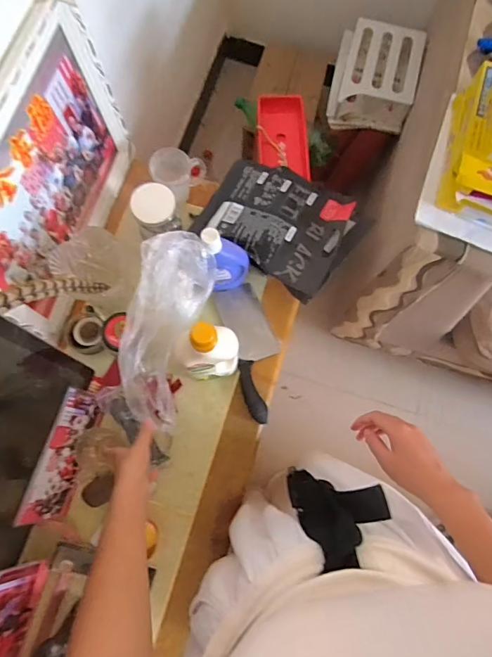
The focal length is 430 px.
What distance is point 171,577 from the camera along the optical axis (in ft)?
2.465

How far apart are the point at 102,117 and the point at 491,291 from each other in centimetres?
92.9

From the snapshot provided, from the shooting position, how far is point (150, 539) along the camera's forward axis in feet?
2.278

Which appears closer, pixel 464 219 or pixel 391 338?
pixel 464 219

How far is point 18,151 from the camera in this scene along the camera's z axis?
0.639m

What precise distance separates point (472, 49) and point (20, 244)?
0.913m

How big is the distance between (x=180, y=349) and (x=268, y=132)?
0.658 m

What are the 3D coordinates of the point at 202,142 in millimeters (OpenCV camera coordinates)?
(-153, -658, 1532)

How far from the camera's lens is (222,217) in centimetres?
86.9

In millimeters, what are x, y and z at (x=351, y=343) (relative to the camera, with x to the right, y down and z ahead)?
(312, 45, 1284)

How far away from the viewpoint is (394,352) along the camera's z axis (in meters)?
1.274

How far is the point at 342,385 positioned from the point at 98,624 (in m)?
1.058

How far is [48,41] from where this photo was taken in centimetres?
63.1

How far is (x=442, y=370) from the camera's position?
1292mm

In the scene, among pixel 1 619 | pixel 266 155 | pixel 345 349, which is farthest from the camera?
pixel 345 349

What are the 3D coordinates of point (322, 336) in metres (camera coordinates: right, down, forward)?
(0.227, 0.024, 1.290)

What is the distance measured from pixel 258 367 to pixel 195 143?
40.17 inches

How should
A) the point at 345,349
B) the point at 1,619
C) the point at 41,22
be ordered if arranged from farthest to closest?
the point at 345,349 > the point at 1,619 > the point at 41,22

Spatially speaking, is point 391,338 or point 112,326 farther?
point 391,338

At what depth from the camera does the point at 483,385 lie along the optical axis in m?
1.253

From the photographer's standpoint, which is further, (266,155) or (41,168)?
(266,155)

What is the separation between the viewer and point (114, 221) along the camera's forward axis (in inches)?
36.90

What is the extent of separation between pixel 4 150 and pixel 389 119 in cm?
94.0
